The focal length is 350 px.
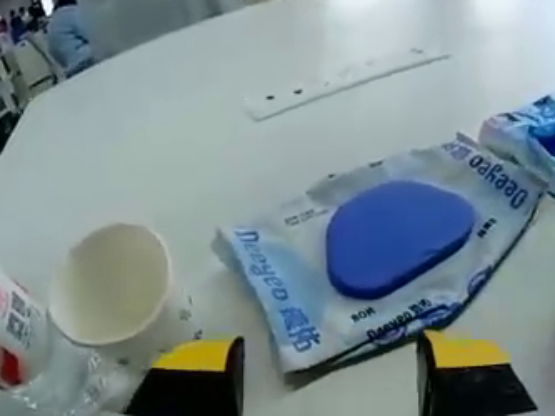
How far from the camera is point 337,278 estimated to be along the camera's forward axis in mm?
204

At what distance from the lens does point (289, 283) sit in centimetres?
20.9

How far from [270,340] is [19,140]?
64.1 cm

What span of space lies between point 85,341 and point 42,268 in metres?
0.214

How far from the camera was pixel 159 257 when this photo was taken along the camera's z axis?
6.17 inches

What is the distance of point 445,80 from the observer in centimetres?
37.2

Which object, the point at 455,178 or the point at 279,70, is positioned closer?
the point at 455,178

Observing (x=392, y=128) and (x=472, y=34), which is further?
(x=472, y=34)

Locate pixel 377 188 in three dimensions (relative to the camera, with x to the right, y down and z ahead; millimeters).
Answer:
(72, -14, 246)

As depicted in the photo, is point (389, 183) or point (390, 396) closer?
point (390, 396)

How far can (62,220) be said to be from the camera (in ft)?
1.070

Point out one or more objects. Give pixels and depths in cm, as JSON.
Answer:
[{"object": "long white strip", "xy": [344, 82], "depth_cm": 40.5}, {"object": "small crinkled blue-and-white wrapper", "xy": [535, 140], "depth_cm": 21.8}, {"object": "round white tabletop", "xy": [252, 30], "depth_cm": 64.6}, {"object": "white paper cup", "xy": [114, 288], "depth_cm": 17.6}]

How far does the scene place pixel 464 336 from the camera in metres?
0.171

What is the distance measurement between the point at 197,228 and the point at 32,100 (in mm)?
786

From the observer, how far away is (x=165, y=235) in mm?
280

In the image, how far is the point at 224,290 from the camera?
0.232 metres

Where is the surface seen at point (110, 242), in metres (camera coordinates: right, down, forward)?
(-0.089, 0.019, 0.172)

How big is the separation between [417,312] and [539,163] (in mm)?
164
